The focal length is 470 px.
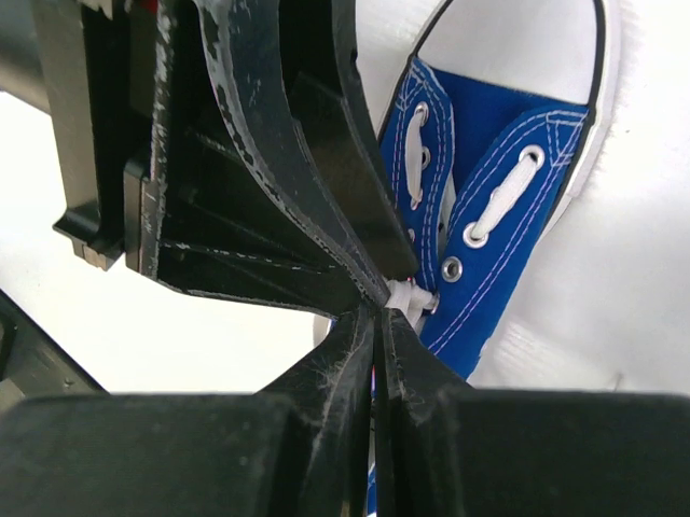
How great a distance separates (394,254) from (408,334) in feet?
0.185

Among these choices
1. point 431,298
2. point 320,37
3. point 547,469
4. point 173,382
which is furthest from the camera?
point 173,382

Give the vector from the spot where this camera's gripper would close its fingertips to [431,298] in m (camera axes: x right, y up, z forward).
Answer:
(0.023, 0.002, 0.025)

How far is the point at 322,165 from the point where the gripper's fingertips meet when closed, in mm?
50

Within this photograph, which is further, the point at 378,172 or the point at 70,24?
the point at 378,172

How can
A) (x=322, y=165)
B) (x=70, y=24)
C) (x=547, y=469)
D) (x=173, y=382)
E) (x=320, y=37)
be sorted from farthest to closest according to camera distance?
(x=173, y=382) > (x=322, y=165) > (x=320, y=37) > (x=70, y=24) > (x=547, y=469)

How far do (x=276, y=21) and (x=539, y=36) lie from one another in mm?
106

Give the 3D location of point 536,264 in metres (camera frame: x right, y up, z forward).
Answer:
(0.087, -0.003, 0.204)

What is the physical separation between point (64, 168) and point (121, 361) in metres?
0.279

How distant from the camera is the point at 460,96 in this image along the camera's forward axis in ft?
0.566

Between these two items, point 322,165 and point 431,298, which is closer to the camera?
point 322,165

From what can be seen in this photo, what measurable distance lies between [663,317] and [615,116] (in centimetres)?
8.5

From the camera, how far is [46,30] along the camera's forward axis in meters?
0.091

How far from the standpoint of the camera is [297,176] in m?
0.114

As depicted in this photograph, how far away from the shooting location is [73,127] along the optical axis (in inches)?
4.21

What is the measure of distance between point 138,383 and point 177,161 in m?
0.289

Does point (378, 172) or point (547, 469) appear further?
point (378, 172)

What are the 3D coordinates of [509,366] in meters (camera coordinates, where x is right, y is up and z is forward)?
(0.079, -0.052, 0.216)

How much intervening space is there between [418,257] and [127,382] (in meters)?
0.280

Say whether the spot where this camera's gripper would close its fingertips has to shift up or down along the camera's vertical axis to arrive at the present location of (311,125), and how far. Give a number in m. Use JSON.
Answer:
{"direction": "up", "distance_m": 0.057}

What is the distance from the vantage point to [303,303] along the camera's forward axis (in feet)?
0.519

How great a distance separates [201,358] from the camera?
319 mm

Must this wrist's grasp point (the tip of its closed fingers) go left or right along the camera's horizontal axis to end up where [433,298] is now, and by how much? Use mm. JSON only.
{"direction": "right", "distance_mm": 24}

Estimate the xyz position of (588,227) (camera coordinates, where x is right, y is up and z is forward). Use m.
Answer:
(0.104, 0.013, 0.191)

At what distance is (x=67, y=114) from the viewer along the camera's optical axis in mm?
105

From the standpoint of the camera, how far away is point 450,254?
0.171 m

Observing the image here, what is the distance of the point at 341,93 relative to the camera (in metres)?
0.132
